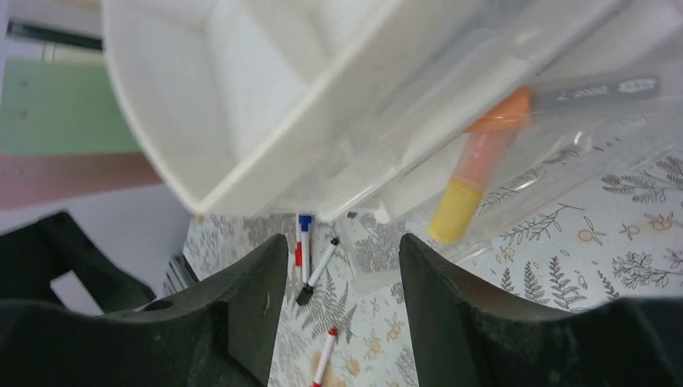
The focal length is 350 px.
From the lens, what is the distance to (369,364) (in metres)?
0.38

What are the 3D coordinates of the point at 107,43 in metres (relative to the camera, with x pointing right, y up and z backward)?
(-0.137, 0.089, -0.199)

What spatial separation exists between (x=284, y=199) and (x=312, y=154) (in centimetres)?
5.9

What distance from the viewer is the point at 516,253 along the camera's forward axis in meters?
0.28

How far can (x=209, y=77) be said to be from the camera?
22.7 cm

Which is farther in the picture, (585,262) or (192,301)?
(585,262)

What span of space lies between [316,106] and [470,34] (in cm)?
7.8

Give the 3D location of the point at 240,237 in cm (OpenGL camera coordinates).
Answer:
(-17.9, -6.8, -59.7)

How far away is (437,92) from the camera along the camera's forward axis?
0.577 ft

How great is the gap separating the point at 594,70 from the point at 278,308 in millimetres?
197

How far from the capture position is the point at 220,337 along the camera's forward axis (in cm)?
7.2

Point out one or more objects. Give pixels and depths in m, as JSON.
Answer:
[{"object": "yellow-orange highlighter", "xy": [475, 173], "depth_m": 0.219}]

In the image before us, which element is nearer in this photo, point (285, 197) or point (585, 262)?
point (285, 197)

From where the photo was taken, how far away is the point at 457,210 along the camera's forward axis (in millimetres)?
223

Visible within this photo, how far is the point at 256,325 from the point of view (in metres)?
0.10

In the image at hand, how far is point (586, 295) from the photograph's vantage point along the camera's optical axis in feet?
0.82

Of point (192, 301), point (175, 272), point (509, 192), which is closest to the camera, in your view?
point (192, 301)

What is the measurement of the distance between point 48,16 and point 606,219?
74.7cm
